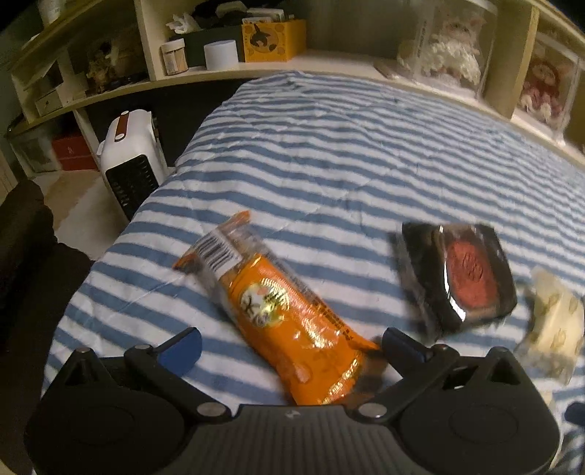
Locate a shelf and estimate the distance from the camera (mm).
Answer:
(256, 71), 397 mm

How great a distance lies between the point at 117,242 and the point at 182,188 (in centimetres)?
7.1

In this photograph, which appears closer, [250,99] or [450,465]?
[450,465]

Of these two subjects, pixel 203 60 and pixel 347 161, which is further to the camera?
pixel 203 60

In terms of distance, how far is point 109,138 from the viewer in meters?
0.35

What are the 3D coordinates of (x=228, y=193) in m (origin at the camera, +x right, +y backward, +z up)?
(-0.049, -0.201, 0.056)

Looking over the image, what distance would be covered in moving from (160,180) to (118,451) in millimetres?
432

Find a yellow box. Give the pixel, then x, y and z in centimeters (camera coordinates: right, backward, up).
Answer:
[274, 40], at (-3.3, -38.5, 42.9)

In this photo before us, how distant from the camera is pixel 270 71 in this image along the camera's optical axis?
392 millimetres

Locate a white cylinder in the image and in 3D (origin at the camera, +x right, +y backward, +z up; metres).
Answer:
(221, 54), at (-0.135, -0.392, 0.405)

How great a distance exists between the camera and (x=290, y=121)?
10.54 inches

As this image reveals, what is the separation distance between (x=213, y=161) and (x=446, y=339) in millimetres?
231

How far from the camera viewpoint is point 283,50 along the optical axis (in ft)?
1.31

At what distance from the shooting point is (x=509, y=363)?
0.237 feet

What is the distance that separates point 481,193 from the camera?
225 millimetres

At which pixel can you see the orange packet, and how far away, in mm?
(289, 321), 135 mm

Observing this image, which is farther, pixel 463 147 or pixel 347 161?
pixel 463 147

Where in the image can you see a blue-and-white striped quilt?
(329, 153)

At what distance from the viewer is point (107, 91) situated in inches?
18.27

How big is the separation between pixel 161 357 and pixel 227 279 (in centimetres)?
6.0

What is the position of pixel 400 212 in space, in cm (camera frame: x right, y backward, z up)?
(8.7, -20.2, 4.3)

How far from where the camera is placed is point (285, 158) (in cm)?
23.0
